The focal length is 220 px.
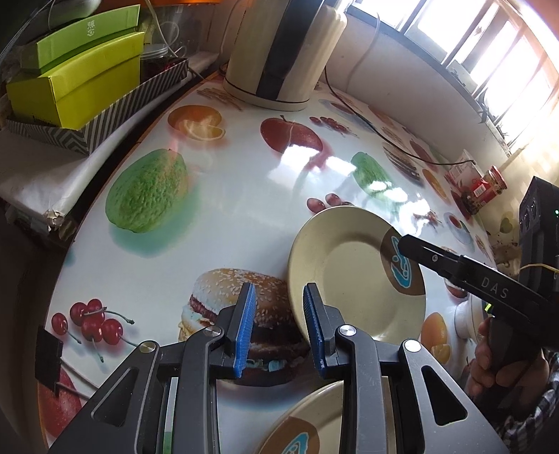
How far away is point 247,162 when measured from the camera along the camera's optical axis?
208mm

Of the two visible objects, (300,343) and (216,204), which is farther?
(216,204)

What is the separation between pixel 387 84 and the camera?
0.401 metres

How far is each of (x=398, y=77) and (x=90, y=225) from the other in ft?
2.051

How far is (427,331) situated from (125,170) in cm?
35.2

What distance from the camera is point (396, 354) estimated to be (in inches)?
2.45

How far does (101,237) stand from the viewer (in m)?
0.127

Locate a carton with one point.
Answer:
(463, 170)

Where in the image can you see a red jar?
(491, 185)

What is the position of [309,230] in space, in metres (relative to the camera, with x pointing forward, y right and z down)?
(0.167, 0.023, 0.003)

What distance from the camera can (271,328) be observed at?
0.140 meters

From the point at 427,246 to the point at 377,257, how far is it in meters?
0.055

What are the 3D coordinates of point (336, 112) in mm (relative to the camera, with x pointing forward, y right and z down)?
(348, 104, -209)

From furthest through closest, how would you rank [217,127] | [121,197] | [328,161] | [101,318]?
[328,161] > [217,127] > [121,197] > [101,318]

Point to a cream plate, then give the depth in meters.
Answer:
(346, 266), 0.175 meters

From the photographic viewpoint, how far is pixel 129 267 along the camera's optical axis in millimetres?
127

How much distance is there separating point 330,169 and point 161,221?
0.622ft

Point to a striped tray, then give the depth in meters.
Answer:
(107, 125), 0.162 meters

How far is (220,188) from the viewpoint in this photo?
0.600 feet

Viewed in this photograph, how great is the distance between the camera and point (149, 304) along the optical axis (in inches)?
4.76

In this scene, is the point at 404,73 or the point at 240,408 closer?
the point at 240,408
